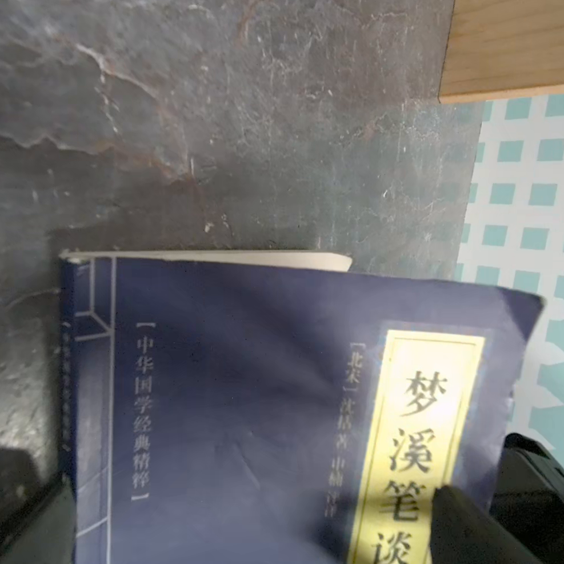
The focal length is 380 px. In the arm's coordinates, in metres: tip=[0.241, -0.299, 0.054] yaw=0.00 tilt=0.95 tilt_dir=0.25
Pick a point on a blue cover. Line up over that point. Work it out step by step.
Blue cover: pixel (209, 551)
Where the gripper would land: (182, 472)
Error right in the picture ≈ 0.005 m
Error up in the picture ≈ -0.028 m
Picture right, in the arm's axes = (cos(yaw), sin(yaw)) = (cos(0.00), sin(0.00)) = (1.000, 0.000)
Picture up, in the arm's axes = (-sin(yaw), cos(yaw)) = (0.000, 1.000)
Move = error right * picture right + error up * picture up = 0.005 * (1.000, 0.000) + (-0.028) * (0.000, 1.000) = (0.005, -0.028) m
Goal = tip + move = (0.241, -0.299) + (0.005, -0.028) = (0.246, -0.327) m
Length of the move = sqrt(0.005^2 + (-0.028)^2) = 0.028 m
Lined up to begin with (within 0.02 m)? 0.028 >= 0.02, so no
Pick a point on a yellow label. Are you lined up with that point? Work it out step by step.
Yellow label: pixel (430, 363)
Where the gripper would land: (182, 472)
Error right in the picture ≈ 0.055 m
Error up in the picture ≈ 0.023 m
Picture right, in the arm's axes = (cos(yaw), sin(yaw)) = (cos(0.00), sin(0.00)) = (1.000, 0.000)
Picture up, in the arm's axes = (-sin(yaw), cos(yaw)) = (0.000, 1.000)
Move = error right * picture right + error up * picture up = 0.055 * (1.000, 0.000) + 0.023 * (0.000, 1.000) = (0.055, 0.023) m
Goal = tip + move = (0.241, -0.299) + (0.055, 0.023) = (0.296, -0.276) m
Length of the move = sqrt(0.055^2 + 0.023^2) = 0.060 m
Lined up (within 0.02 m)? 0.060 >= 0.02, so no
